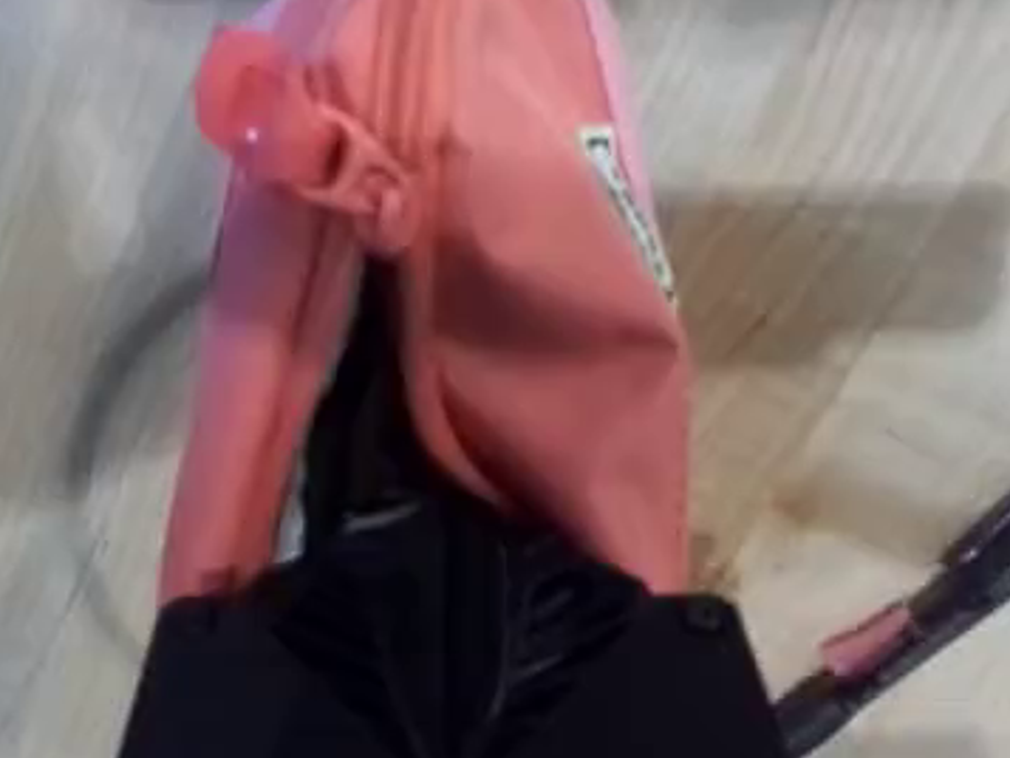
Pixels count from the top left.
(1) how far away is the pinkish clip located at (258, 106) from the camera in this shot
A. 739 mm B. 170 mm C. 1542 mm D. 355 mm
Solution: B.
